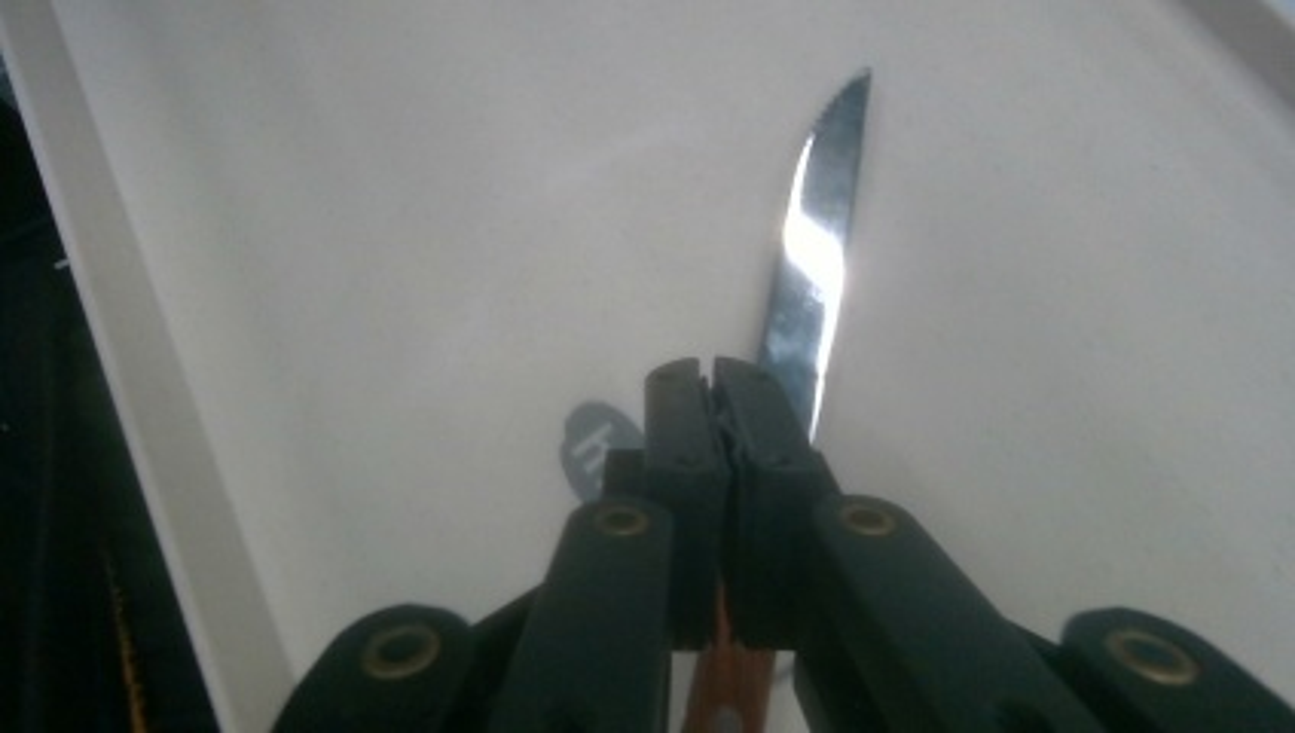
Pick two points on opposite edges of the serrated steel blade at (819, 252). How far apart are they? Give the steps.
True size: about 1.4 cm
Opposite edges: (784, 246), (844, 257)
Apparent size = sqrt((844 - 784)^2 + (257 - 246)^2) = 61 px
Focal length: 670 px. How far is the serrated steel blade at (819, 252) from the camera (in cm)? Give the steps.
Depth = focal length * true size / apparent size = 670 * 1.4 / 61 = 15.4 cm
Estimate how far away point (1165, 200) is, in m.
0.154
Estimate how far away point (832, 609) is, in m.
0.064
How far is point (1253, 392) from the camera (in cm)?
14.2
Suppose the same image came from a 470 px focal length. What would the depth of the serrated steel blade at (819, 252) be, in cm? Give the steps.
Depth = focal length * true size / apparent size = 470 * 1.4 / 61 = 10.8 cm
